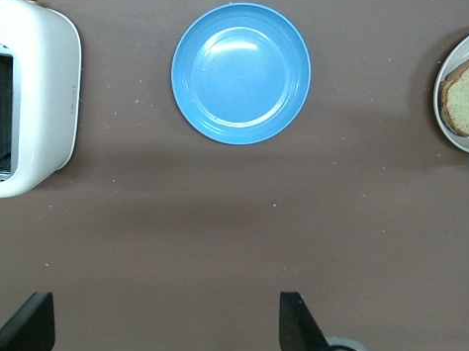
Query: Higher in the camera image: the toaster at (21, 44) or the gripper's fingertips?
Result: the toaster at (21, 44)
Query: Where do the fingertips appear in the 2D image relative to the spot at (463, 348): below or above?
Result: above
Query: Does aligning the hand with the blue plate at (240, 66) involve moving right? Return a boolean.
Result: true
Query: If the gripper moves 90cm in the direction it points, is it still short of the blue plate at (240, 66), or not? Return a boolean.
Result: false
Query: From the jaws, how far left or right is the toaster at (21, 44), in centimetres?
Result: 16.6 left
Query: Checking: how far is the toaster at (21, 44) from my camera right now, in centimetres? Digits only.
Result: 39.3
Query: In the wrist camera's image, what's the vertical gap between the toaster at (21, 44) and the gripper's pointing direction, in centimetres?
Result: 15.6 up
